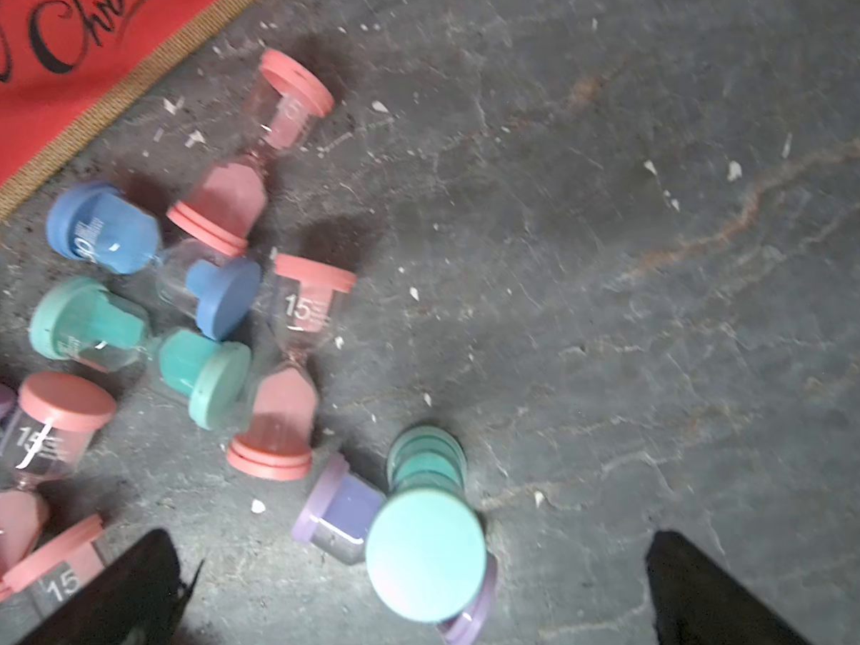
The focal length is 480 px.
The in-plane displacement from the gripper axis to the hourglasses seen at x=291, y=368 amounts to 7.3 centimetres to the left and 6.9 centimetres down.
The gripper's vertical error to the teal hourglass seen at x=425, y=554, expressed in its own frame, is 7.3 centimetres down.
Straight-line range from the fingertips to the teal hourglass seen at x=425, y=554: 8.9 centimetres.
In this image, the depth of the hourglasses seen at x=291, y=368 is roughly 26.1 centimetres.
